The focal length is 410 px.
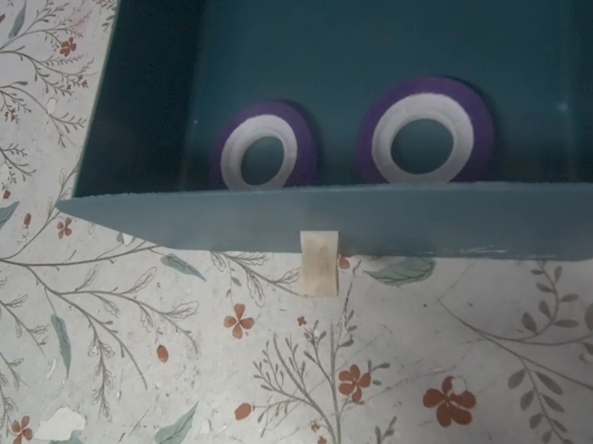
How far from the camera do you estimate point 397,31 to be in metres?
0.20

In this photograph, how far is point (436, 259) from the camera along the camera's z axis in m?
0.17

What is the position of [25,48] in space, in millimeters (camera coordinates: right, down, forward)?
(-202, -120, 316)

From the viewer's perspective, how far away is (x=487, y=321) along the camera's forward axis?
15.4 centimetres

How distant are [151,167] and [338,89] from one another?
0.10 m

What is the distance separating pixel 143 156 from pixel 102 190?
0.097 feet

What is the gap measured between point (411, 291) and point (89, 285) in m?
0.17

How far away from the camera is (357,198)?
0.12 meters

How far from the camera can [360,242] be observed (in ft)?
0.52

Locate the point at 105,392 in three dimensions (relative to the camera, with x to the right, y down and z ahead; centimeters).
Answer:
(-9.5, 8.0, 20.3)

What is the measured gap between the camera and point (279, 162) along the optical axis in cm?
20.4

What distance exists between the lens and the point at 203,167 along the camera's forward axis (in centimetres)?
22.0

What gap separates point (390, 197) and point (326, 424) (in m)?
0.10

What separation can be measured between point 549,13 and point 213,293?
0.19 meters

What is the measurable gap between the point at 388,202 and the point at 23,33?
337 millimetres

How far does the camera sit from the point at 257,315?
18.7cm

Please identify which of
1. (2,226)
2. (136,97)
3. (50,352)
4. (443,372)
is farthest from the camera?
(2,226)

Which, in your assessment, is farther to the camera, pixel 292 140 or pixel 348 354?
pixel 292 140

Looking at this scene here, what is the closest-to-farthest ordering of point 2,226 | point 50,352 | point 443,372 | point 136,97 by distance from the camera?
point 443,372
point 136,97
point 50,352
point 2,226

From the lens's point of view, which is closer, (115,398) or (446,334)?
(446,334)

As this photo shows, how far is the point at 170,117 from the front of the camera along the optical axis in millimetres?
215

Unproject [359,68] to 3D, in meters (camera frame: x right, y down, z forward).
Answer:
(0.031, -0.070, 0.206)

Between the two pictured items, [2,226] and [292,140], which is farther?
[2,226]
